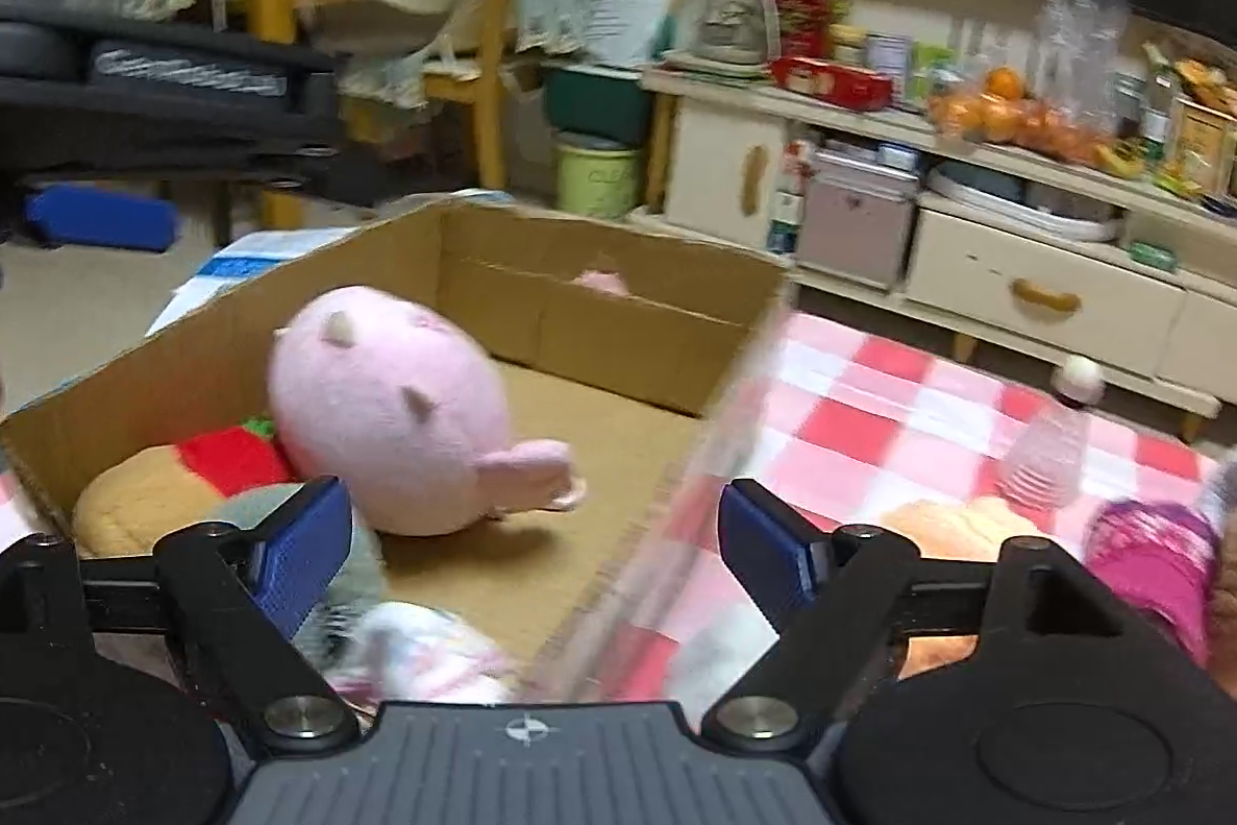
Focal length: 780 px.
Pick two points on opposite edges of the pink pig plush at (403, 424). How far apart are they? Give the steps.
True size ≈ 11.6 cm
Edge pixels: (303, 310), (484, 516)
Size in pixels = √((484 - 303)² + (516 - 310)²) = 274 px
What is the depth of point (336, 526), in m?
0.121
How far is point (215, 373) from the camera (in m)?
0.325
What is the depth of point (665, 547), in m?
0.249
